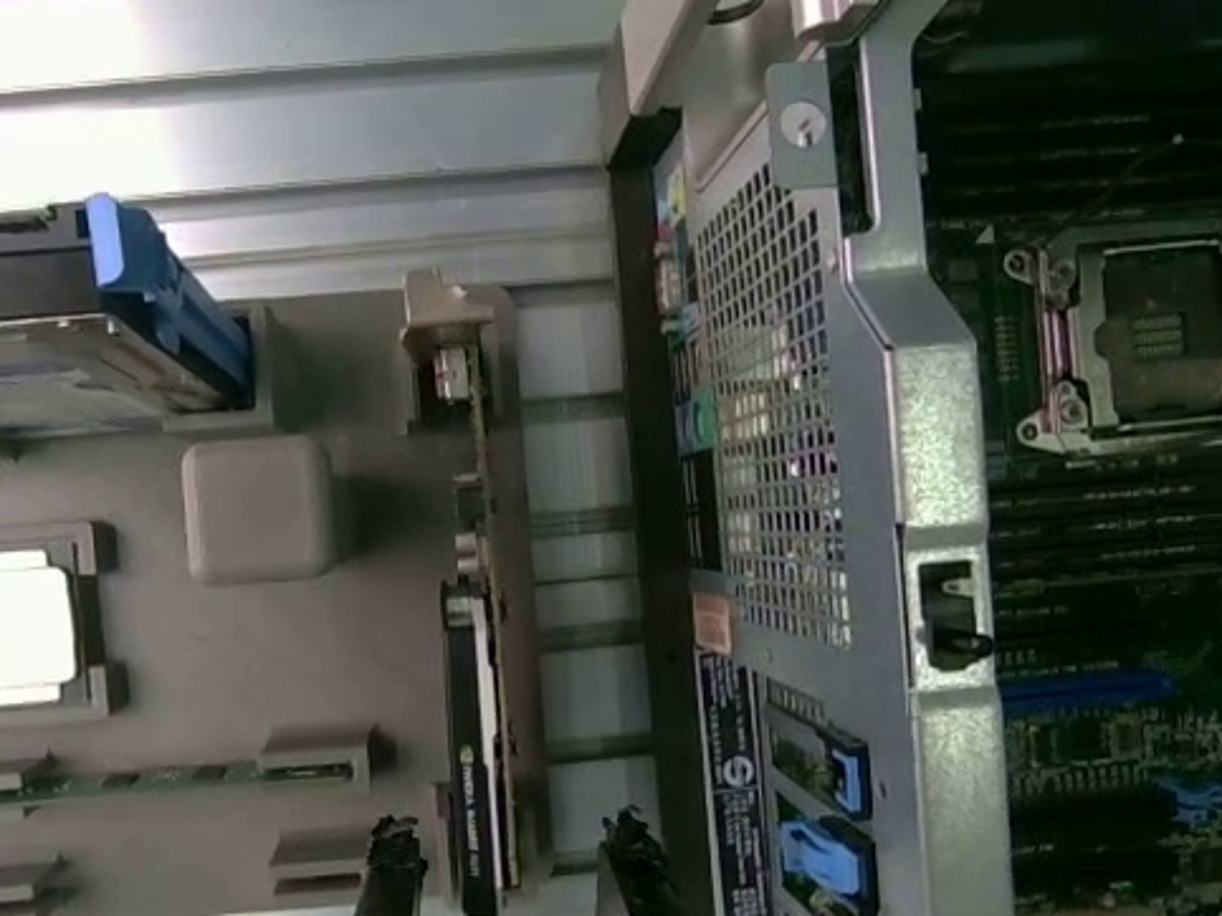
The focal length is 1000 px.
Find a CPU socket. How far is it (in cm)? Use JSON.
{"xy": [1157, 312], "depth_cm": 32.9}
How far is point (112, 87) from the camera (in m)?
0.341
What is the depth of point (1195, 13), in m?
0.304
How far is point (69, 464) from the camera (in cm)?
33.5
